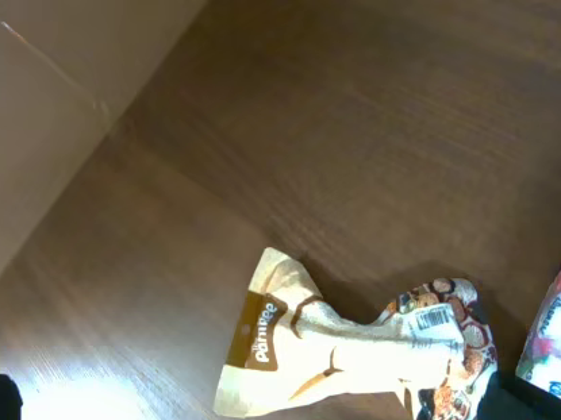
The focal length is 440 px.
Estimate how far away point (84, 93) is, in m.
0.525
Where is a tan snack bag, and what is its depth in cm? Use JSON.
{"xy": [307, 357], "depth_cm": 36.0}
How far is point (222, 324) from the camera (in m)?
0.438
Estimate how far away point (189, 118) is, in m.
0.535
